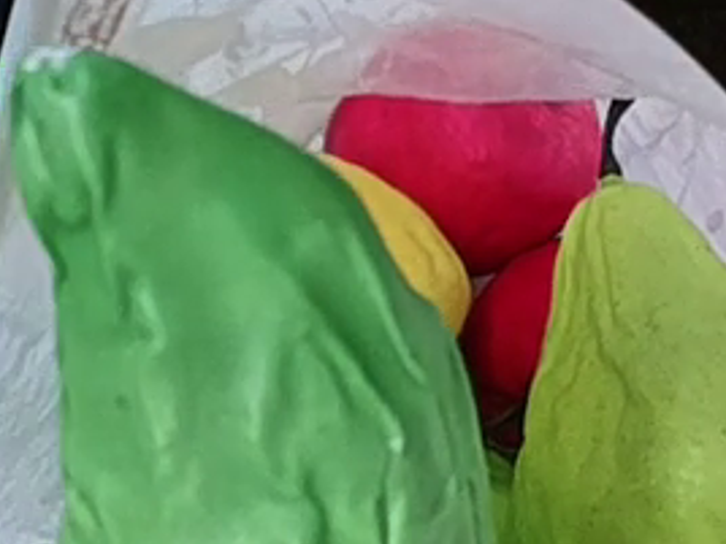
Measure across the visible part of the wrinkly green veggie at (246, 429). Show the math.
Real size ≈ 3.3 cm
Edges: (62, 447), (472, 409)
Size in the image = √((472 - 62)² + (447 - 409)²) = 412 px
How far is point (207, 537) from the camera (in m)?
0.061
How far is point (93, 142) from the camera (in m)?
0.067
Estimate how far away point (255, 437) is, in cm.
6.3
